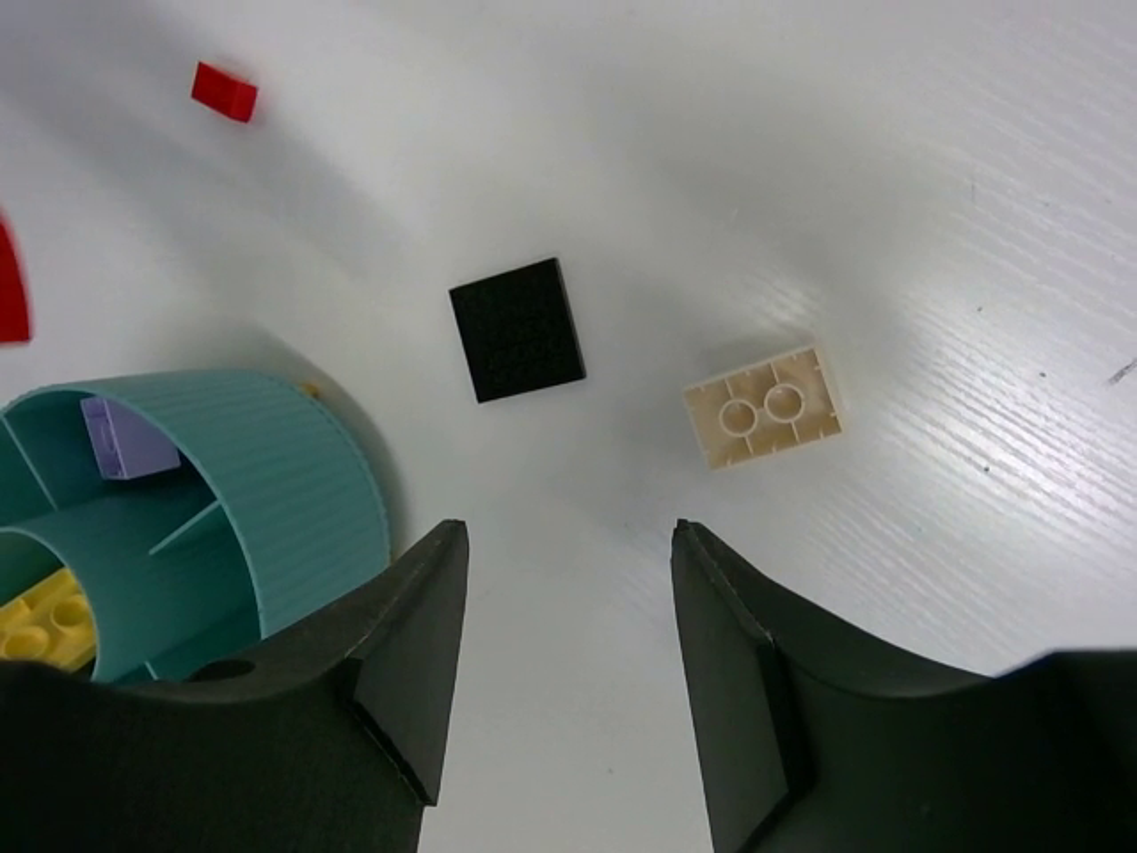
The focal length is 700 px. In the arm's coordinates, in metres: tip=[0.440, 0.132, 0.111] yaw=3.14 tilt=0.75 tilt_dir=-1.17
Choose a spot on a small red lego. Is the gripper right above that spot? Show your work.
Small red lego: pixel (219, 89)
Spot straight below the gripper: (683, 436)
Gap right in the picture ≈ -0.198 m
Gap up in the picture ≈ 0.141 m
Picture right, in the arm's axes = (cos(yaw), sin(yaw)) = (cos(3.14), sin(3.14)) = (-1.000, 0.002)
Picture up, in the arm's axes = (-sin(yaw), cos(yaw)) = (-0.002, -1.000)
Move = gap right * picture right + gap up * picture up = -0.198 * (-1.000, 0.002) + 0.141 * (-0.002, -1.000) = (0.198, -0.141) m
Goal = tip + move = (0.440, 0.132) + (0.198, -0.141) = (0.638, -0.009) m
Distance to move = sqrt(0.198^2 + (-0.141)^2) = 0.243 m
Lined up (within 0.02 m)? 0.243 >= 0.02, so no
